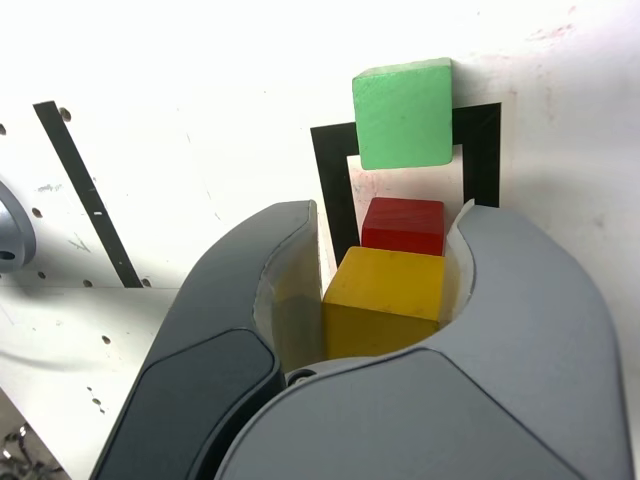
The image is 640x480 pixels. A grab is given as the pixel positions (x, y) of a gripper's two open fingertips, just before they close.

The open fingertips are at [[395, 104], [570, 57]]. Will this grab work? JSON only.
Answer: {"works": false, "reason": "finger_hits_object"}

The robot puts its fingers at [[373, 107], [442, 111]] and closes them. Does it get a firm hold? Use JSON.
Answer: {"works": false, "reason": "too_narrow"}

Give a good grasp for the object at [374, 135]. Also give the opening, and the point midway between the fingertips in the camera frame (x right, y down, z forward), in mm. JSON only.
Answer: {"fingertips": [[345, 115], [476, 101]], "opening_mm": 63, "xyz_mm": [44, -64, 189]}

